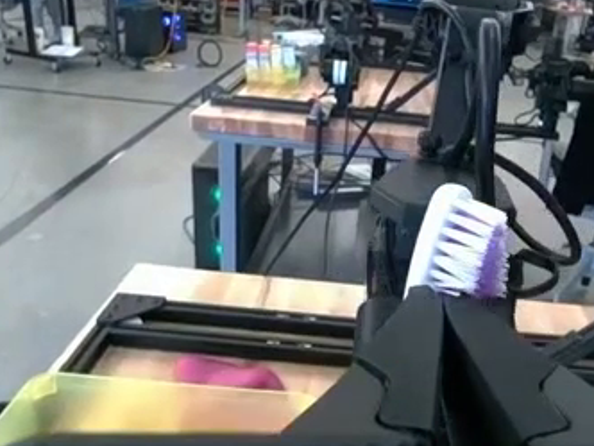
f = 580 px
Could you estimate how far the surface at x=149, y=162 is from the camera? About 366cm
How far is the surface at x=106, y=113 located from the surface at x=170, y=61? About 165cm
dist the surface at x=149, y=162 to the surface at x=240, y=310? About 308cm
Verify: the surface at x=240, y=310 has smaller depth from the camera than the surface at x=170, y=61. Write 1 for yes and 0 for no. 1
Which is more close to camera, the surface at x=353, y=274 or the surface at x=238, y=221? The surface at x=238, y=221
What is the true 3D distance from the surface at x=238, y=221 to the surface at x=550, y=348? About 126cm
